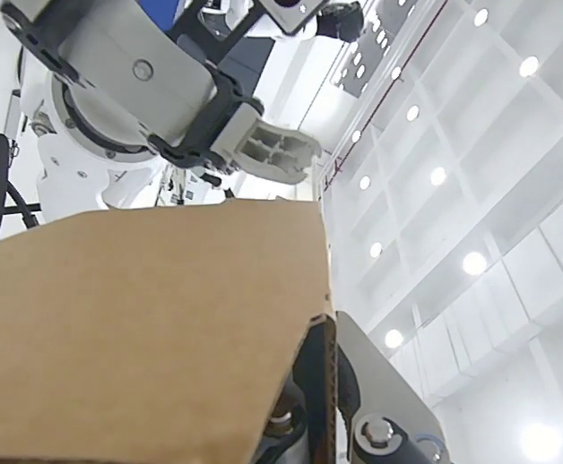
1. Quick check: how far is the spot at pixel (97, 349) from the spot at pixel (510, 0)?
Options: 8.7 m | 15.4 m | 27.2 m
8.7 m
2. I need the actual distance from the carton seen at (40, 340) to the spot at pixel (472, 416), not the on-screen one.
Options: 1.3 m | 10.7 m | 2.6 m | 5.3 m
5.3 m
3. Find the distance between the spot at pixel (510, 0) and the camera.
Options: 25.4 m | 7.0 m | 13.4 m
7.0 m
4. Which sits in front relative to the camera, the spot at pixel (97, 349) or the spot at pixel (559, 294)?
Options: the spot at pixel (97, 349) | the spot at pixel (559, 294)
the spot at pixel (97, 349)
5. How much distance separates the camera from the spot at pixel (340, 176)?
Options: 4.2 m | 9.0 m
9.0 m
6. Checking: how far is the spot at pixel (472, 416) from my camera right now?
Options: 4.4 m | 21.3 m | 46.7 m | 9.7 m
4.4 m
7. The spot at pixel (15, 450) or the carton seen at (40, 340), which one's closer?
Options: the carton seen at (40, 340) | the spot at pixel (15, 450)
the spot at pixel (15, 450)
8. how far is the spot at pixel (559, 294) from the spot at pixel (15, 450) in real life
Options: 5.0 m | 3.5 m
5.0 m
